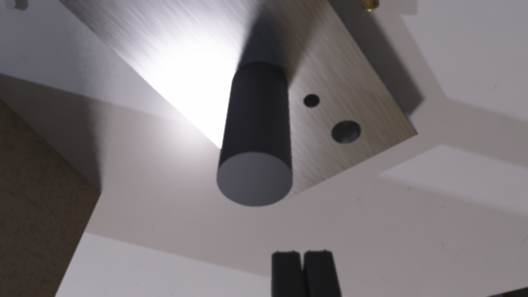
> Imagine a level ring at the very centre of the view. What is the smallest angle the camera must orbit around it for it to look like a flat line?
50°
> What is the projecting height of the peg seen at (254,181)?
67 millimeters
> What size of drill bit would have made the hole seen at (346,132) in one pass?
16 millimeters
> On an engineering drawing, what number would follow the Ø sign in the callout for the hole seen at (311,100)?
9 millimeters
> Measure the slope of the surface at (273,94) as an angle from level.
90°
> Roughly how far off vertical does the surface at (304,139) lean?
90°
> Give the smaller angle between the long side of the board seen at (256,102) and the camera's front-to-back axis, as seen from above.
39°
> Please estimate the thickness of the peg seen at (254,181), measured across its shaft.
29 millimeters
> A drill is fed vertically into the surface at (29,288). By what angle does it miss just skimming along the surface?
0°
